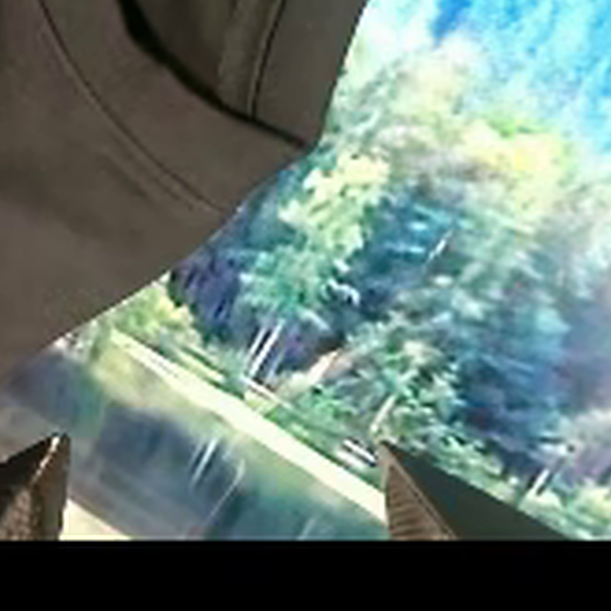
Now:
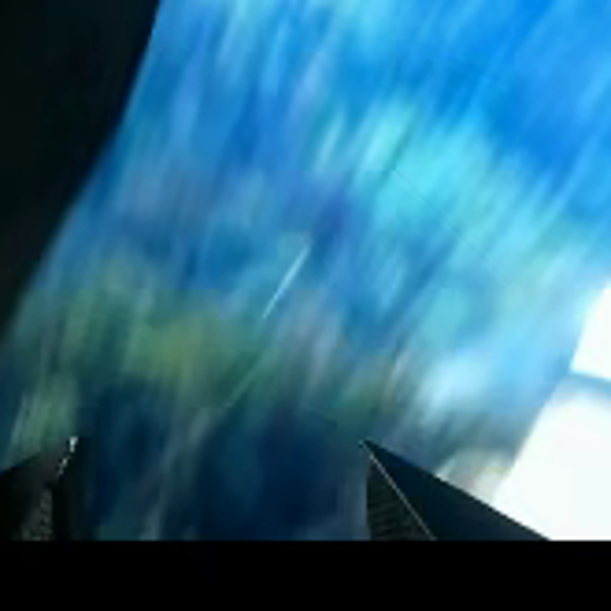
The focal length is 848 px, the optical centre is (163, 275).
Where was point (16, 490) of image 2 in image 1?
on the gripper
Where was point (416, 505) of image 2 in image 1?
on the gripper
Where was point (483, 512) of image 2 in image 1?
on the gripper
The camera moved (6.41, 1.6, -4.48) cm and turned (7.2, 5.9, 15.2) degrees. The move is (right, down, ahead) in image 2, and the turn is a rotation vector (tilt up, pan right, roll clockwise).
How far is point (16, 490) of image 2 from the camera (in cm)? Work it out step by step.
Same point in image 1: it moves with the camera, so can't triangulate
Depth by eye ~ 13.3 cm
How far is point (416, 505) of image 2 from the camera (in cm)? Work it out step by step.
Same point in image 1: it moves with the camera, so can't triangulate
Depth by eye ~ 13.0 cm
